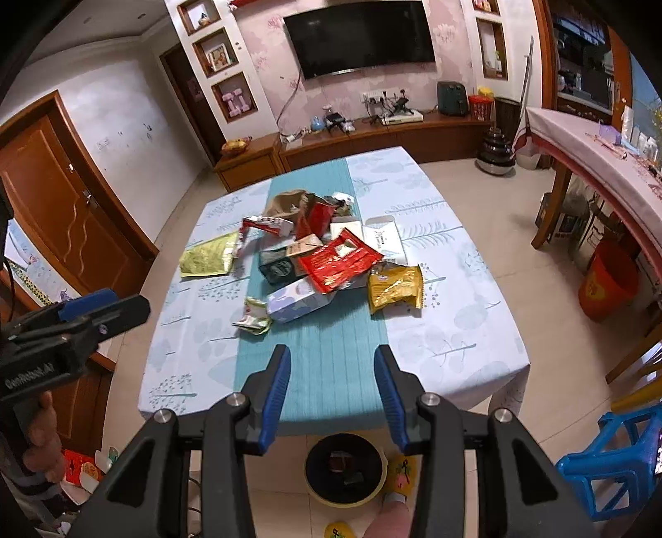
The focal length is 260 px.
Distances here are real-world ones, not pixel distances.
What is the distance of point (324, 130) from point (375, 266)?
185.7cm

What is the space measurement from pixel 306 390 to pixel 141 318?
0.766ft

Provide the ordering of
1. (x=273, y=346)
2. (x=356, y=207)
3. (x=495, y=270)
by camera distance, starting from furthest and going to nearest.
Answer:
(x=495, y=270) > (x=356, y=207) > (x=273, y=346)

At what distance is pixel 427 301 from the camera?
34.0cm

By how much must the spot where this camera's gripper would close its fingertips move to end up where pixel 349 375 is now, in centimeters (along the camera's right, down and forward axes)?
(2.1, 7.8, 17.5)

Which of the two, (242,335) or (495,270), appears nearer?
(242,335)

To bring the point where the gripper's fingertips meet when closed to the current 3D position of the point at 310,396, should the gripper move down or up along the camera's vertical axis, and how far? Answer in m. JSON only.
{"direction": "down", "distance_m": 0.105}

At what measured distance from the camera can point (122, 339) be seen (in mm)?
1423

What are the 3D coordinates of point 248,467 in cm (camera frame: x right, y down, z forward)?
(-33.6, 73.4, 78.4)

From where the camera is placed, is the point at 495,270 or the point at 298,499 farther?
the point at 495,270

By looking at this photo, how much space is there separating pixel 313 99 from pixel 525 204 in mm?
1772

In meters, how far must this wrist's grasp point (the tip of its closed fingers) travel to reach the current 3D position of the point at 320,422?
0.21

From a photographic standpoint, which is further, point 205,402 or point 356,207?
point 356,207

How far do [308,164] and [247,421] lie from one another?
1.92m

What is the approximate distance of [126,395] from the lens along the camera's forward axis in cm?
111.8

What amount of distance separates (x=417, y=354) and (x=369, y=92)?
83.10 inches

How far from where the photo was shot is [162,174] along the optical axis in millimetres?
2179

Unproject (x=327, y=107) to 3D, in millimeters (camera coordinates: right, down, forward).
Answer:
(-33, -1422, 1671)

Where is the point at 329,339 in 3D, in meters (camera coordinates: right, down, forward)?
(-0.003, 0.075, 0.343)

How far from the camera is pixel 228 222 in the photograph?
0.61 metres

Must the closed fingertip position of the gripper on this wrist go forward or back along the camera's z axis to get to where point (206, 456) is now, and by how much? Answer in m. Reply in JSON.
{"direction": "back", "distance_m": 0.075}

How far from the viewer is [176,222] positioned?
2.31 metres

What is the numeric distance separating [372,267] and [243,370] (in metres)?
0.24

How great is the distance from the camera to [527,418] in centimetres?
63.3

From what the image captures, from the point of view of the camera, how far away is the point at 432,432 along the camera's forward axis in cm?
6.5

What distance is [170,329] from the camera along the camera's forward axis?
43.4 centimetres

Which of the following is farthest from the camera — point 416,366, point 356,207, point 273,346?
point 356,207
